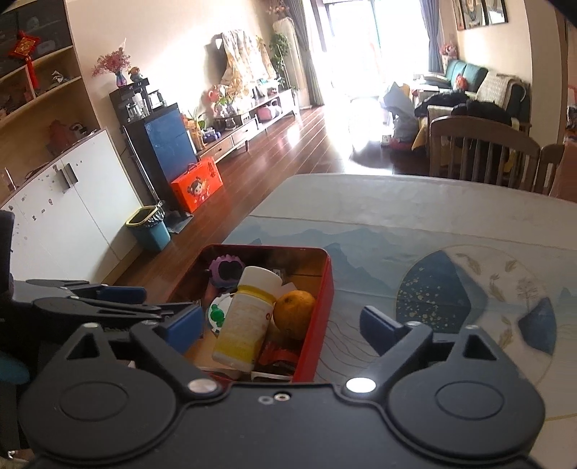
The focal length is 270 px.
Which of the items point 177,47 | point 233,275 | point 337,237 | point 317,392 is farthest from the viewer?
point 177,47

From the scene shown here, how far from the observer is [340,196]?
0.51 metres

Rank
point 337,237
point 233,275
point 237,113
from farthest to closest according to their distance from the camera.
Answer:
point 237,113 → point 337,237 → point 233,275

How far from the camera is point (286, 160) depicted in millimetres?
2671

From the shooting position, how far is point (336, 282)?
0.35 meters

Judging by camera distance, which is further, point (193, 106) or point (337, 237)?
point (193, 106)

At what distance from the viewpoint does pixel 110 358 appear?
0.06 meters

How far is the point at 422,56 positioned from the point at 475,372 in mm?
4946

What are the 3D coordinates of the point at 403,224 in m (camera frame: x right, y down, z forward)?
(0.197, -0.037, 0.410)

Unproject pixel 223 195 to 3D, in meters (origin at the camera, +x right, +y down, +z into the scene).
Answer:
(-0.526, -0.451, 2.303)

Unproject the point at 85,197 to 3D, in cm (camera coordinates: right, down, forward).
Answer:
(-129.4, -32.6, 139.3)

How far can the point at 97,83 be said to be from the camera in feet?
4.77

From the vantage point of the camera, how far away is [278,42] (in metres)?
3.36

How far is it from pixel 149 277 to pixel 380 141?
7.947 feet

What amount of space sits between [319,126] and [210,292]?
11.745 ft

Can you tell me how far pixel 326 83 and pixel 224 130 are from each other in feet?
8.29

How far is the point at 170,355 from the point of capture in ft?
0.23

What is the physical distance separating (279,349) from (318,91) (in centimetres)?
480.4

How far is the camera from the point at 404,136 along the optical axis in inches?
82.05

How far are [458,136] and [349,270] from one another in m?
0.79

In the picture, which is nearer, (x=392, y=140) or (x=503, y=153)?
(x=503, y=153)

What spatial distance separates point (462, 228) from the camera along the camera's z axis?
370 millimetres

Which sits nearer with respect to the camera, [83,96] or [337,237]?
[337,237]
